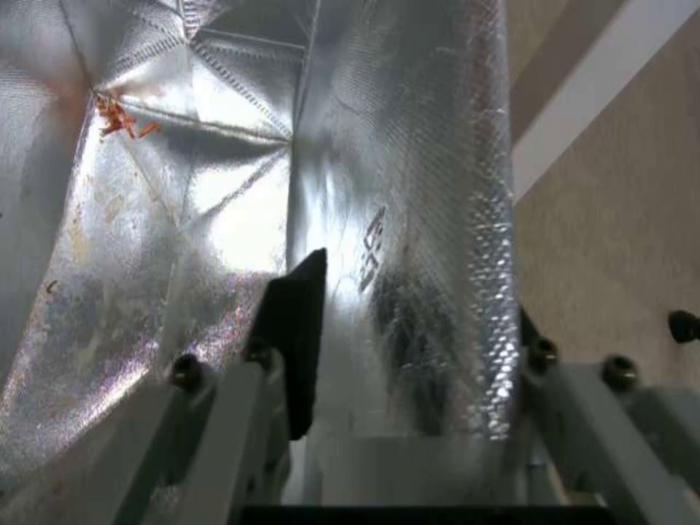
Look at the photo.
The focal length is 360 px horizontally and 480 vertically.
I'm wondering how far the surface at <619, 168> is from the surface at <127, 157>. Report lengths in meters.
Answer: 0.609 m
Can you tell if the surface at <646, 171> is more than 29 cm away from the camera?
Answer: yes
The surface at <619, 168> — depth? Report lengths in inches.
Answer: 19.6 in, roughly.
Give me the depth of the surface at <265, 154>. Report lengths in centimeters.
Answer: It's about 35.5 cm away.
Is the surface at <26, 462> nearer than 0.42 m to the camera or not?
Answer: yes
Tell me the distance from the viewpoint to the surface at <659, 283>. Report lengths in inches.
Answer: Somewhere near 17.5 in.
